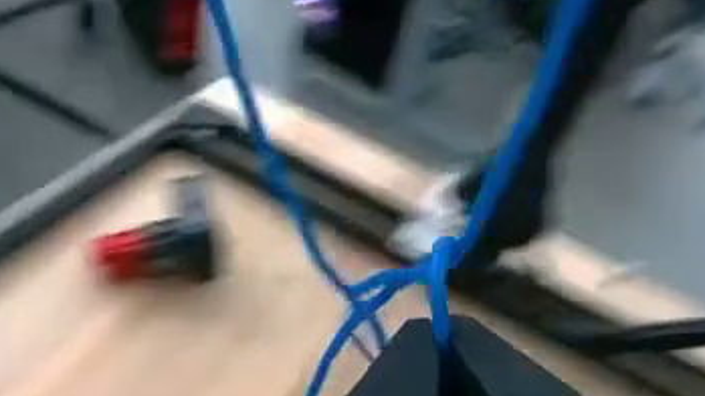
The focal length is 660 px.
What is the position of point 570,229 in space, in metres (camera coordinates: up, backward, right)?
(-0.103, -2.103, 0.710)

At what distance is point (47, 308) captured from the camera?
54.9 cm

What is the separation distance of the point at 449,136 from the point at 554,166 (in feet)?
6.118

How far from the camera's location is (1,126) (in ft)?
6.187

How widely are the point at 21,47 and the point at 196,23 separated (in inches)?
23.13

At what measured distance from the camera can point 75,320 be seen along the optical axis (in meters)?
0.545

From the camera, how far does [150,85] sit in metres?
2.219

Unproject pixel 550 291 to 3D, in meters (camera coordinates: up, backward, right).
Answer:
(-0.101, -0.688, 0.211)

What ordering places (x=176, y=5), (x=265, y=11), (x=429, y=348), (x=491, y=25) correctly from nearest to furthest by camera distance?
1. (x=429, y=348)
2. (x=176, y=5)
3. (x=265, y=11)
4. (x=491, y=25)

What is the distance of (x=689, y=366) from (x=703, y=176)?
221.5cm

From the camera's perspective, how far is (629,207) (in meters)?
2.288

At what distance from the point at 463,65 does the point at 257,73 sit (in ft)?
3.124

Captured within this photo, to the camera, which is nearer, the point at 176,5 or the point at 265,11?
the point at 176,5

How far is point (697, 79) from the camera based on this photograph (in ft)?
10.838

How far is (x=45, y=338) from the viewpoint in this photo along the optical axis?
1.729 feet

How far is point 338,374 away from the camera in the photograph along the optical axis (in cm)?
56.6

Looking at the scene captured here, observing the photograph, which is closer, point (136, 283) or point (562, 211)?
point (136, 283)
